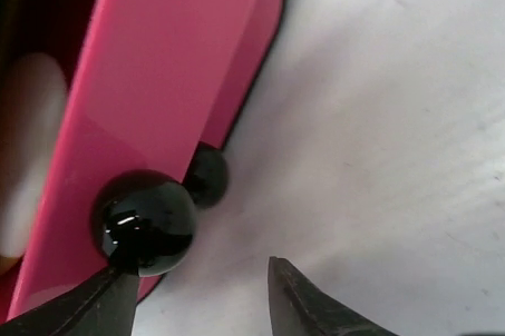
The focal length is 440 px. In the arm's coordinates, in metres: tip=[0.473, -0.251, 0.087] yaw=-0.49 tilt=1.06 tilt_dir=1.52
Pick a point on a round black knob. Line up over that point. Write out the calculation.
Round black knob: pixel (144, 223)
Where the gripper would land: (201, 265)
Gap right in the picture ~ 0.001 m
Gap up in the picture ~ 0.014 m
Picture right, in the arm's axes = (cos(yaw), sin(yaw)) = (cos(-0.49), sin(-0.49)) = (0.882, -0.471)
Picture up, in the arm's axes = (-sin(yaw), cos(yaw)) = (0.471, 0.882)
Move = gap right * picture right + gap up * picture up = 0.001 * (0.882, -0.471) + 0.014 * (0.471, 0.882) = (0.007, 0.012) m
Goal = tip + move = (0.473, -0.251) + (0.007, 0.012) = (0.480, -0.239) m
Distance to move = sqrt(0.007**2 + 0.012**2) = 0.014 m
Lined up before the move (within 0.02 m)? 0.014 < 0.02, so yes
